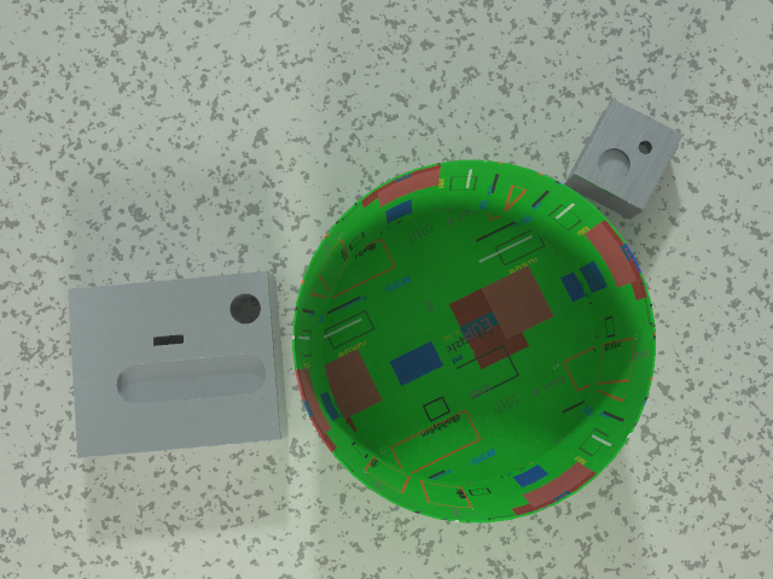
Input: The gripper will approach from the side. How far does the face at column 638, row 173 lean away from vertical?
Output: approximately 90 deg
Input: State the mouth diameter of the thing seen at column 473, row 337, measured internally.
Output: approximately 0.238 m
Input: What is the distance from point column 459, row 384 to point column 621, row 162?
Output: approximately 0.218 m
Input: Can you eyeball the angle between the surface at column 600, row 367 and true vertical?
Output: approximately 6 deg
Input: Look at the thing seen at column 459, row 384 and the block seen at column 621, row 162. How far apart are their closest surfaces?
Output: approximately 0.043 m
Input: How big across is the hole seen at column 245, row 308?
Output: approximately 0.023 m
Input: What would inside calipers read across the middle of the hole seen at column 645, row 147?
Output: approximately 0.011 m
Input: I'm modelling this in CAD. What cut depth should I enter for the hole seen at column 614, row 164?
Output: approximately 0.006 m
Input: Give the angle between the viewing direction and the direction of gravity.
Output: approximately 6 deg
